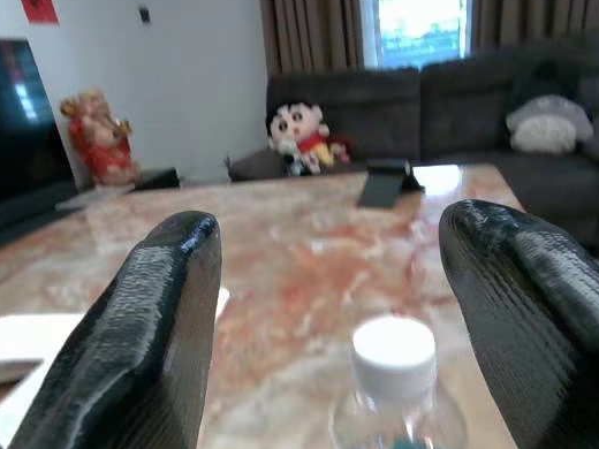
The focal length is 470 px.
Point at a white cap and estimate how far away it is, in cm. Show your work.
Pixel: (395, 363)
Edge pixels: (354, 358), (436, 358)
Size in pixels = 436 − 354 = 82 px
Actual size ≈ 2.9 cm
Depth = focal length × actual size ÷ size in pixels = 470 × 2.9 ÷ 82 = 16.6 cm
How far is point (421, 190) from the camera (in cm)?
84.4
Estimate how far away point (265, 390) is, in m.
0.392
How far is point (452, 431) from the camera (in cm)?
18.0
